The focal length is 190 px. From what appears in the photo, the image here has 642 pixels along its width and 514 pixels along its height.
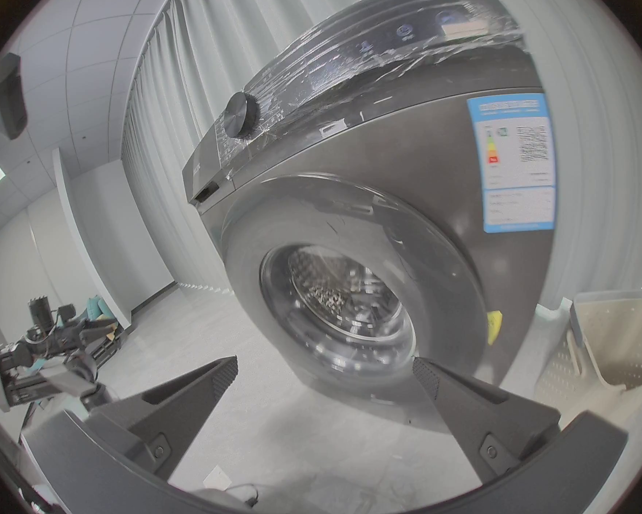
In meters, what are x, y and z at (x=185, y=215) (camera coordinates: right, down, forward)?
(-1.287, -0.408, 1.548)

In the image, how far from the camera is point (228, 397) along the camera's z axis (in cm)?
68.9

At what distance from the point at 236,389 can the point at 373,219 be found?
968 mm

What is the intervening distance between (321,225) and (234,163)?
158 mm

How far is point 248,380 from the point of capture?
76.7 centimetres

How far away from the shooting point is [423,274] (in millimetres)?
190

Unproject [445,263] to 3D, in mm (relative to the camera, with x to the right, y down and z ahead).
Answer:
(125, 5, 169)

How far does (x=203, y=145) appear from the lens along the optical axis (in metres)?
0.279

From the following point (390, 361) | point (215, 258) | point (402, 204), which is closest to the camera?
point (402, 204)

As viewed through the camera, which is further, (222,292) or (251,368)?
(222,292)

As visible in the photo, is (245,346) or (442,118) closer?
(442,118)

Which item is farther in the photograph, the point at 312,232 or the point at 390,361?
the point at 390,361

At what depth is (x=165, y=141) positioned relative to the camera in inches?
46.63

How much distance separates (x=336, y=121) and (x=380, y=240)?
126 millimetres

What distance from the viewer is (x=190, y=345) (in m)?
1.178

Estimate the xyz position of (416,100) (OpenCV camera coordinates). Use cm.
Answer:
(7.3, -12.2, 11.1)

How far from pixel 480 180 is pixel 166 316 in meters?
2.820

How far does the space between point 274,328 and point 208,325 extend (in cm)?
132.5

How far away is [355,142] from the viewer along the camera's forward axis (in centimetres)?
15.5

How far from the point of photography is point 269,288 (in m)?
0.387

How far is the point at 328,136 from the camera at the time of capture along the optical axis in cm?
16.4

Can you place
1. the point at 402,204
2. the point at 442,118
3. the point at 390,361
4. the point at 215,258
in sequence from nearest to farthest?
the point at 442,118
the point at 402,204
the point at 390,361
the point at 215,258

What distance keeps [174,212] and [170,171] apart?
47.6 centimetres
